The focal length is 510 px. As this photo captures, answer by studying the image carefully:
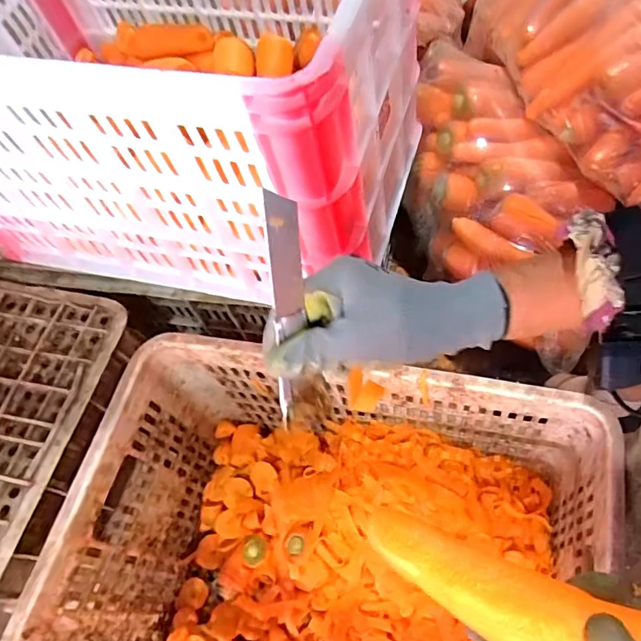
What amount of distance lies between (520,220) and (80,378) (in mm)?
574

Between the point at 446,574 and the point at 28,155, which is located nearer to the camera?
the point at 446,574

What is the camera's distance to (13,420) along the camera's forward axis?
0.582 meters

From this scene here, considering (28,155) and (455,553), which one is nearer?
(455,553)

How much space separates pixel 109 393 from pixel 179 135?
343 millimetres

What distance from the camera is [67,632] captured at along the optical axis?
0.518m

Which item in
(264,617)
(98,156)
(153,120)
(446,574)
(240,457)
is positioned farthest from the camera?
(240,457)

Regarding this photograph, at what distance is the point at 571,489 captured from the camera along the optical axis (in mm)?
537

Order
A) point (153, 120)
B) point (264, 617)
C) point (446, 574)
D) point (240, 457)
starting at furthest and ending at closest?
1. point (240, 457)
2. point (264, 617)
3. point (153, 120)
4. point (446, 574)

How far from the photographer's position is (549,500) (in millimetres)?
618

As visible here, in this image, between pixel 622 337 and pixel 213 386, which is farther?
pixel 213 386

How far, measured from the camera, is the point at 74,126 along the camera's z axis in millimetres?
463

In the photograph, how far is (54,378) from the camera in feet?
1.985

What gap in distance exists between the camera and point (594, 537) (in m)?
0.442

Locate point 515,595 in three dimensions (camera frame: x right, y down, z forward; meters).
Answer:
(0.104, 0.146, 0.249)

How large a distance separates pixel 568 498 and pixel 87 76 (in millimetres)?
615

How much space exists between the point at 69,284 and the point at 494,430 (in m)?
0.565

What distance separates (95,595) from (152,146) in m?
0.455

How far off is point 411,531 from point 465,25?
1.000 meters

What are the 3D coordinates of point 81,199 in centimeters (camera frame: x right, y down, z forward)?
(-23.5, -11.9, 56.2)

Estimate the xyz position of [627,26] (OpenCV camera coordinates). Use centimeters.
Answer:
(41.0, -38.6, 65.1)

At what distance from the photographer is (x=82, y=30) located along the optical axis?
753mm

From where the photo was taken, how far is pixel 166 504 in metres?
0.658
